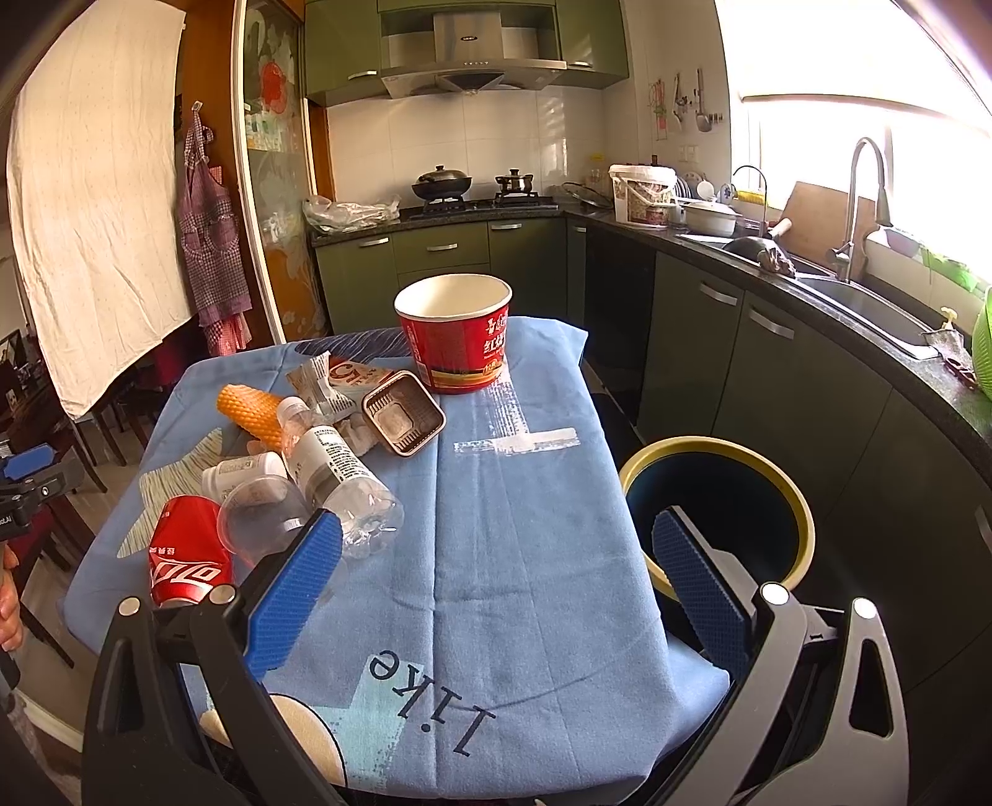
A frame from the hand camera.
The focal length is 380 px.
Work out how far the red paper bucket is from the camera's viewpoint. I need it in cm. 38.8 centimeters.
Do you think the white pill bottle or the dented red cola can is closer to the camera? The dented red cola can.
Measure the brown tray at x=403, y=420 to the orange foam sleeve at x=252, y=405, straight line. I need it in cm. 16.8 centimeters.
Depth of the brown tray from the viewer (cm)? 37.2 centimeters.
Compute the depth of the blue cloth in camera coordinates. I need it in cm. 26.0 centimeters.
What's the camera depth reading for the orange foam sleeve (cm)? 34.6 centimeters.
